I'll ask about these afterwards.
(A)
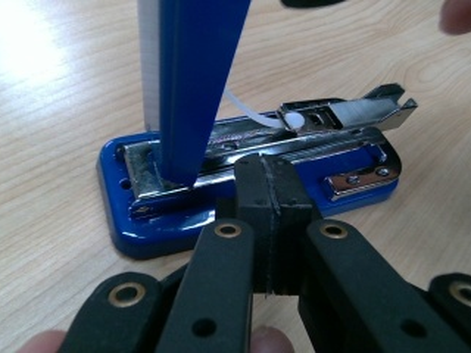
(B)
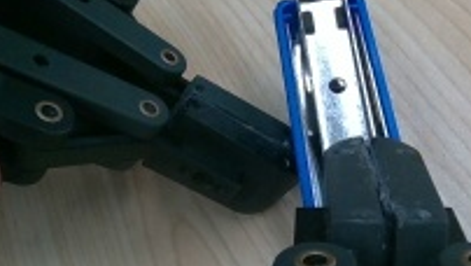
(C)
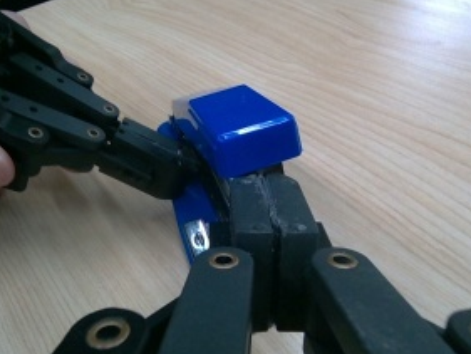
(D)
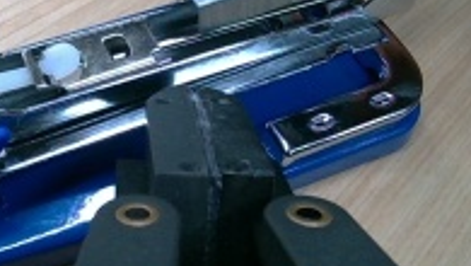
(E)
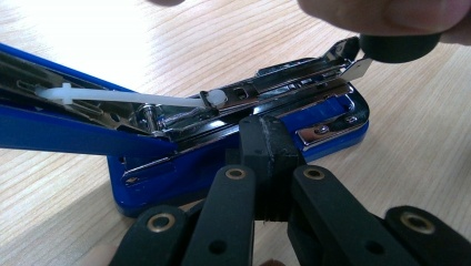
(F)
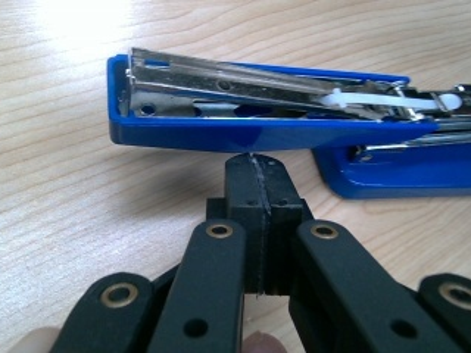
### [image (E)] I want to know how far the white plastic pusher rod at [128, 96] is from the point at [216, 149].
Roughly 4.0 cm.

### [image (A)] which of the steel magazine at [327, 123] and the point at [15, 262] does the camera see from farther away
The steel magazine at [327, 123].

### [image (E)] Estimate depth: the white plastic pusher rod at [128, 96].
Roughly 7.8 cm.

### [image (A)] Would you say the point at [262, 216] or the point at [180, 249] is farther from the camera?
The point at [180, 249].

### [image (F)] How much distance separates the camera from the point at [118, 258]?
Roughly 9.7 cm.

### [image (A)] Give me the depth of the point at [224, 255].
Roughly 4.8 cm.

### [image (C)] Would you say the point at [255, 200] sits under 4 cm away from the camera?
No.

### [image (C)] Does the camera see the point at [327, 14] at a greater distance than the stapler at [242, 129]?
Yes.

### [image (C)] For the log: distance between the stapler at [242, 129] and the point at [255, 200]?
Roughly 4.6 cm.

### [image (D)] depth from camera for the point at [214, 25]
Roughly 11.0 cm.

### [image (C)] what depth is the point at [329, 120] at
Roughly 22.7 cm.

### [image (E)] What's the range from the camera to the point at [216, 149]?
Roughly 10.1 cm.

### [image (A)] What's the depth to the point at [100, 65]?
Roughly 16.5 cm.

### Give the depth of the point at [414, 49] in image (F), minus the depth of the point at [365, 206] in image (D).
7.5 cm.

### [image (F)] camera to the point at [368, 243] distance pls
Roughly 12.6 cm.

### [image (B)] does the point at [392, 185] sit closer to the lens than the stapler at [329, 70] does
Yes.

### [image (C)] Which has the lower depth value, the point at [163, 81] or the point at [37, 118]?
The point at [37, 118].

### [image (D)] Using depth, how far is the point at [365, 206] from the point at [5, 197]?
Roughly 8.3 cm.

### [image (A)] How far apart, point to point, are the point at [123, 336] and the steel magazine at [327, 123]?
Roughly 11.9 cm.

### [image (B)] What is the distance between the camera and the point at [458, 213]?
Roughly 14.0 cm.

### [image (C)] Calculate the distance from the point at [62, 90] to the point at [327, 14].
Roughly 25.9 cm.

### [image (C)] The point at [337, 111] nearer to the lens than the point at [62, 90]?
No.

